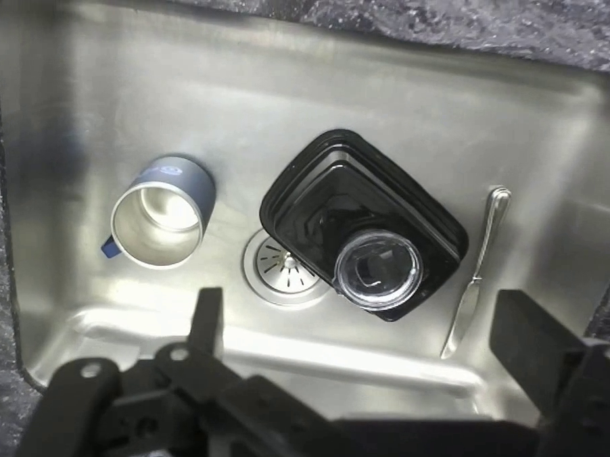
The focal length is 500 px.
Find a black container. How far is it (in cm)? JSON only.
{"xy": [342, 193], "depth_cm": 50.0}
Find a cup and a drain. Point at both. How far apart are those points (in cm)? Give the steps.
Cup: at (165, 205), depth ≈ 56.6 cm
Drain: at (279, 278), depth ≈ 59.8 cm
Gap in the image plane ≈ 15.6 cm
Depth gap = 59.8 − 56.6 = 3.2 cm
Total distance = √(gap in the image plane² + depth gap²) = √(15.6² + 3.2²) = 15.9 cm
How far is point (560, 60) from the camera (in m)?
0.34
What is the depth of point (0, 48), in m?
0.39
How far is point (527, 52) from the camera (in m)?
0.34
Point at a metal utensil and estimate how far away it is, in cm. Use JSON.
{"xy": [499, 197], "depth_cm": 52.1}
